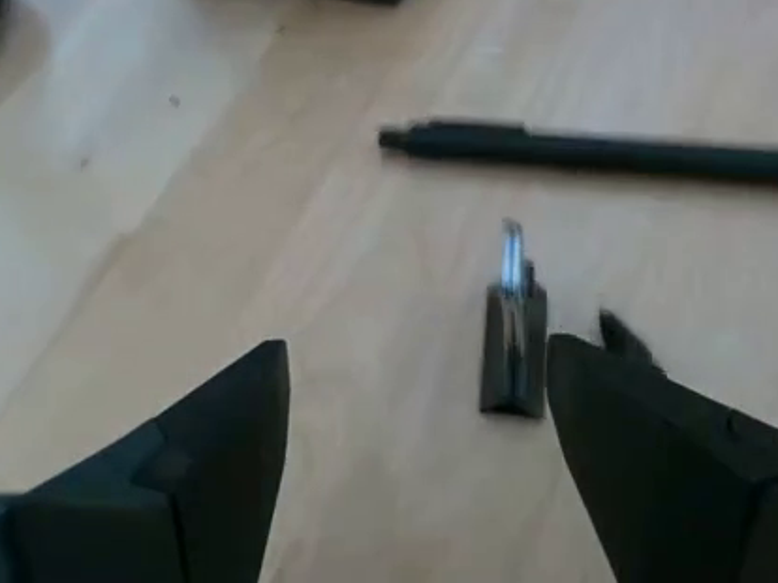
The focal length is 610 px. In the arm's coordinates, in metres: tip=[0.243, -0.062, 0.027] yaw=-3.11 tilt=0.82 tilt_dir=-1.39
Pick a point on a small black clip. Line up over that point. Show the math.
Small black clip: at (512, 337)
Spot straight below the gripper: (426, 408)
Offset right in the image ~ 0.022 m
Offset up in the image ~ 0.014 m
Image right, in the arm's axes = (cos(yaw), sin(yaw)) = (cos(-3.11), sin(-3.11)) = (-1.000, -0.032)
Image up, in the arm's axes = (-sin(yaw), cos(yaw)) = (0.032, -1.000)
Move = offset right * image right + offset up * image up = 0.022 * (-1.000, -0.032) + 0.014 * (0.032, -1.000) = (-0.022, -0.015) m
Goal = tip + move = (0.243, -0.062) + (-0.022, -0.015) = (0.221, -0.077) m
Length of the move = sqrt((-0.022)**2 + (-0.015)**2) = 0.027 m
Lined up already (within 0.02 m)? 0.027 >= 0.02, so no
